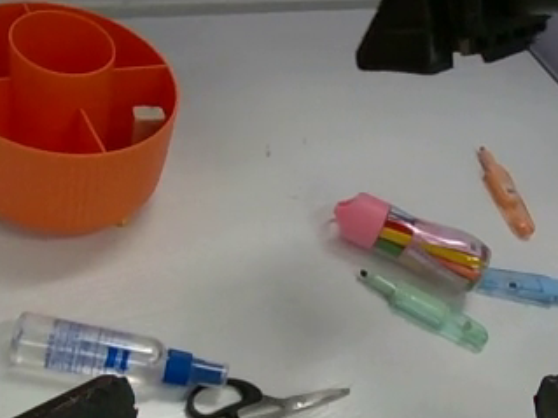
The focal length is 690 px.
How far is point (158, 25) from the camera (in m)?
0.642
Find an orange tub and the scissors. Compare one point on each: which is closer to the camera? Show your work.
Orange tub: pixel (42, 84), depth ~ 40.3 cm
Scissors: pixel (256, 413), depth ~ 45.6 cm
Comparison: 40.3 < 45.6
Answer: orange tub
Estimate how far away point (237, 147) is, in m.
0.589
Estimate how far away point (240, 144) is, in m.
0.594
